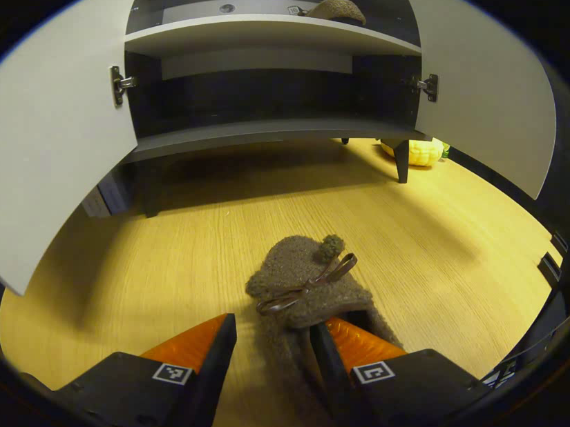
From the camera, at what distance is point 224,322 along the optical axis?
12.6cm

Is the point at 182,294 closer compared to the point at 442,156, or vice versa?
the point at 182,294

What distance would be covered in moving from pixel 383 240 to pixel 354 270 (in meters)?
0.07

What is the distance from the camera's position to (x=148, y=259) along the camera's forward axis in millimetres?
238

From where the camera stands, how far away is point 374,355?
0.268 feet

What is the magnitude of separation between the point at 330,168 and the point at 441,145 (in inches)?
12.05

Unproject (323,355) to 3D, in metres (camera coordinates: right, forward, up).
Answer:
(0.022, 0.096, -0.088)

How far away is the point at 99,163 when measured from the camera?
14.9 centimetres

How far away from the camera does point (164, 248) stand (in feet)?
0.84

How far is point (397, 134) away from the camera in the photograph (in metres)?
0.30

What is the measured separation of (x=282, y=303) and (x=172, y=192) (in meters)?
0.34

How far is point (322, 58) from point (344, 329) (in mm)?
607

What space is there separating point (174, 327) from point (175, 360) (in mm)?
115

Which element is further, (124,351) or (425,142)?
(425,142)

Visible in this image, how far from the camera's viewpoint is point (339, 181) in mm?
403

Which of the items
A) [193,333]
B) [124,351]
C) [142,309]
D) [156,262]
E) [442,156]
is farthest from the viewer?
[442,156]

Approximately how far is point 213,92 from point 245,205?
32.7cm

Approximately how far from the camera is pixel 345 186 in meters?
0.39

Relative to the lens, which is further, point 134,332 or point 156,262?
point 156,262

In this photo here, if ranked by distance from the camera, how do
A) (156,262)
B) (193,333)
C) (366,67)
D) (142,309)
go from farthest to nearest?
1. (366,67)
2. (156,262)
3. (142,309)
4. (193,333)

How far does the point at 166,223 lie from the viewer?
30.1cm

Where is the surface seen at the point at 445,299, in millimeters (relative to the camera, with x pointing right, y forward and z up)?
(186, 185, -111)

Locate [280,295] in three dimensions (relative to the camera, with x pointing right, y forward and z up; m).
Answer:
(-0.002, 0.142, -0.064)
